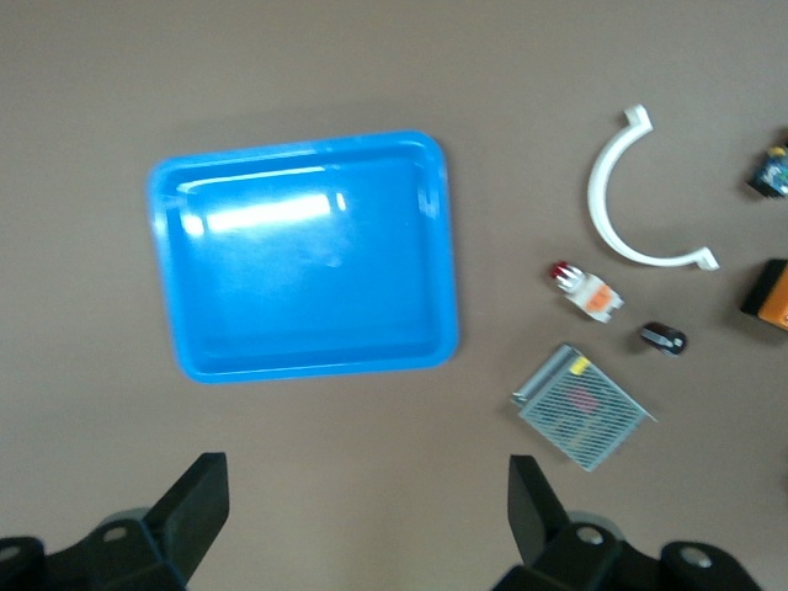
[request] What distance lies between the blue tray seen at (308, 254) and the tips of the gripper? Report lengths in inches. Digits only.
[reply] 16.9
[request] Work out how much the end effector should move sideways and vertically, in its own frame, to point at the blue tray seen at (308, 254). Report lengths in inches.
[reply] left by 3.8, then up by 3.2
